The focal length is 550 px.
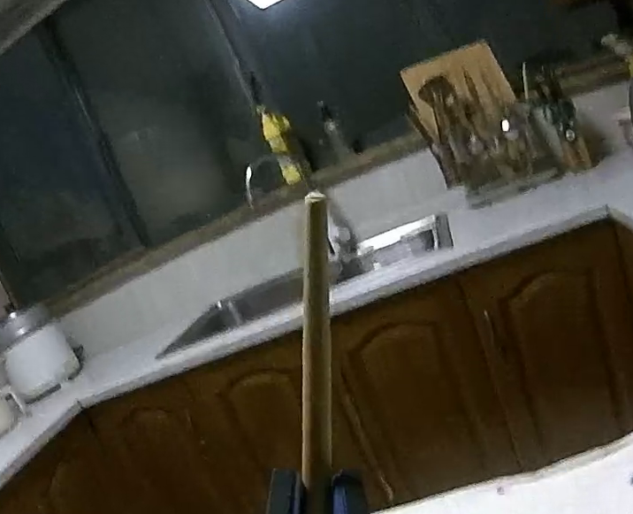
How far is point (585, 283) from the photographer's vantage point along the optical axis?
1084 millimetres

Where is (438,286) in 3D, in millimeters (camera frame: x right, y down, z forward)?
(259, 59, 1146)

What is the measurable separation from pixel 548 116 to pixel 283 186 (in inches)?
34.13

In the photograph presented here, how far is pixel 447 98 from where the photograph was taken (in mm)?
1408

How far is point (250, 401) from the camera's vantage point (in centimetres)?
128.4

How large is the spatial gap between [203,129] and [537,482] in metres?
1.711

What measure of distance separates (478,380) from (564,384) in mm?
209

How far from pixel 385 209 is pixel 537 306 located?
66.1cm

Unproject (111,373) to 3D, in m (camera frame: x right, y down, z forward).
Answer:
(-0.608, 0.333, 1.509)

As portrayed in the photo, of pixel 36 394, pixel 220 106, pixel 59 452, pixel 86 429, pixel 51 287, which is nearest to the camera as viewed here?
pixel 59 452

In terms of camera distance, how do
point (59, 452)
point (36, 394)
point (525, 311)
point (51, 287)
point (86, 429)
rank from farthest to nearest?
1. point (51, 287)
2. point (36, 394)
3. point (86, 429)
4. point (59, 452)
5. point (525, 311)

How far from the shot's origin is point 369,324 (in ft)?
3.903

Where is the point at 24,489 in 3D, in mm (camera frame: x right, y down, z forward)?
(-710, 535, 1087)

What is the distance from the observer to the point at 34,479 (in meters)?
1.130

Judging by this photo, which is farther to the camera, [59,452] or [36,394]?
[36,394]

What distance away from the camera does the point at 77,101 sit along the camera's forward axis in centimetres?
195.9

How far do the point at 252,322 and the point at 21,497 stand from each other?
0.718 meters

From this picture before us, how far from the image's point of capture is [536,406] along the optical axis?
45.97 inches

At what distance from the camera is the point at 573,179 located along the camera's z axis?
1321mm

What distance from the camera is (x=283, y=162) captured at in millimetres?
1687

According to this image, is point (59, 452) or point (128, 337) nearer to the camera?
point (59, 452)

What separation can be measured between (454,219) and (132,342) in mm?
1174

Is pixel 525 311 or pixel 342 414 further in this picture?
pixel 342 414
